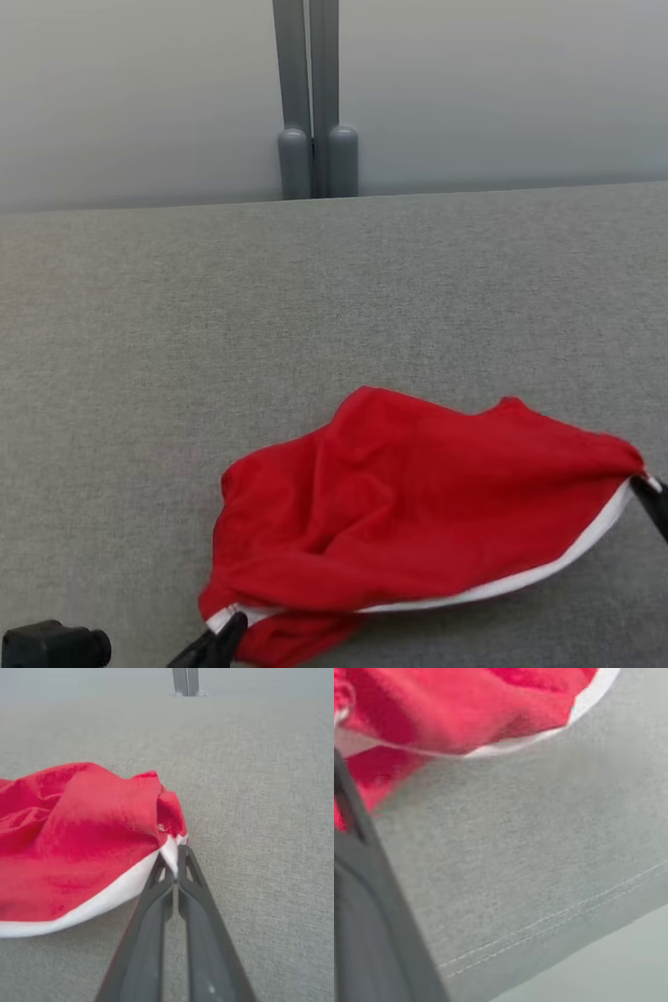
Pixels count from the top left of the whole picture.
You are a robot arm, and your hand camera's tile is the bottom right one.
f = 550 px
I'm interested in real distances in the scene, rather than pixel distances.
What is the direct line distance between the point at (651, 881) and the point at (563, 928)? 104 millimeters.
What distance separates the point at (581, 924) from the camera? 360 millimeters.
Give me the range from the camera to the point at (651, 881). 427 millimeters.
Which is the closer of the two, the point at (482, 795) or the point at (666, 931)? The point at (482, 795).
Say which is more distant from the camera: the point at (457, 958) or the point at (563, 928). The point at (563, 928).
